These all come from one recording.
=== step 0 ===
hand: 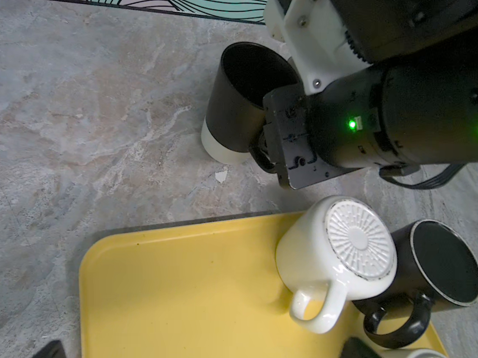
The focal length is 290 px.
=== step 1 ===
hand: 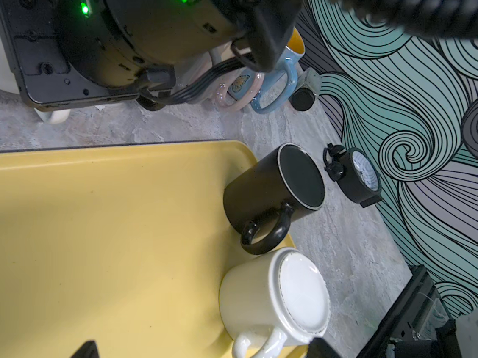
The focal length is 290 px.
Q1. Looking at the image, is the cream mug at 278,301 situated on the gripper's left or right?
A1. Right

